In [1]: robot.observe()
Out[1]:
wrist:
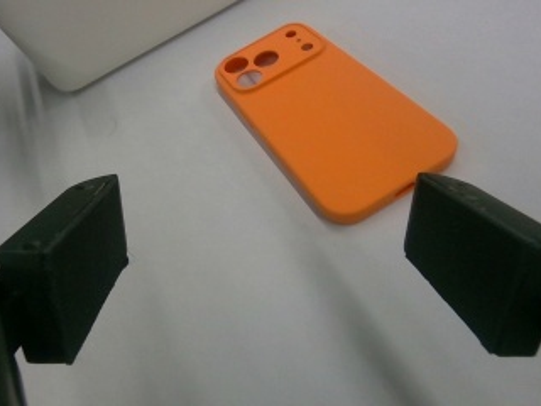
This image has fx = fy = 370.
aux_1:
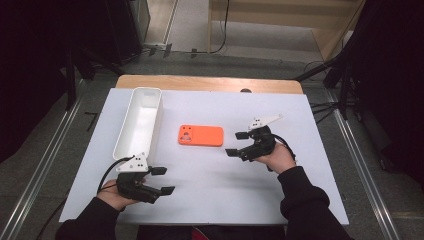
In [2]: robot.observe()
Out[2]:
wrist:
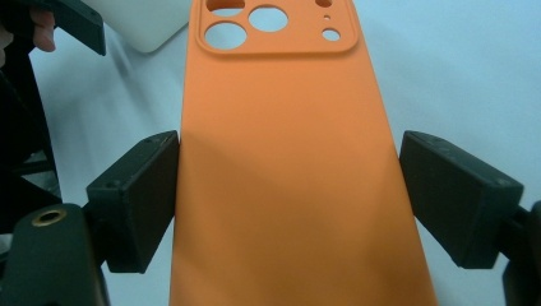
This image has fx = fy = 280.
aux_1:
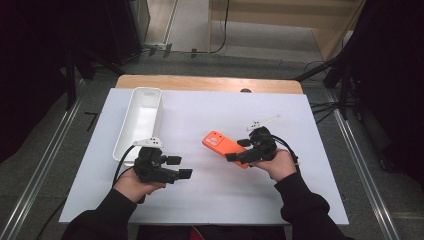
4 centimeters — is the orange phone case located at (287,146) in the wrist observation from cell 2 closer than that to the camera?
No.
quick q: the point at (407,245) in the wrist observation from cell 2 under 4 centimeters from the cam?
No.
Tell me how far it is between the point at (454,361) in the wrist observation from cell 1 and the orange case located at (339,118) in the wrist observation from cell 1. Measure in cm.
The distance is about 12.5 centimeters.
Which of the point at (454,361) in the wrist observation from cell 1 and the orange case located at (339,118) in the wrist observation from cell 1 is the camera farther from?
The more distant is the orange case located at (339,118) in the wrist observation from cell 1.
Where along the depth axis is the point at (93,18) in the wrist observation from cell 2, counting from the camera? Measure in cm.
Roughly 16.4 centimeters from the viewpoint.
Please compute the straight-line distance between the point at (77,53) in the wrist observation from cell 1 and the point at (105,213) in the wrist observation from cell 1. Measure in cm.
Best guess: 23.5 centimeters.
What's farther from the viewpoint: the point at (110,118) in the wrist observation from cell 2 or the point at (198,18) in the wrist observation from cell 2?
The point at (110,118) in the wrist observation from cell 2 is further away.
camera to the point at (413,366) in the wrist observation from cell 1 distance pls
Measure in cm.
I'd estimate 14.4 centimeters.
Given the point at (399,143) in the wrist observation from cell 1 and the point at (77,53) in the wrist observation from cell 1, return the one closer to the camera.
The point at (399,143) in the wrist observation from cell 1, I think.
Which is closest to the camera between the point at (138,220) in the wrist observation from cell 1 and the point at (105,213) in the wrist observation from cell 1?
The closer one is the point at (105,213) in the wrist observation from cell 1.
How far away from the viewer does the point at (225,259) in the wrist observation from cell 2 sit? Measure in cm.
The depth is 7.9 centimeters.
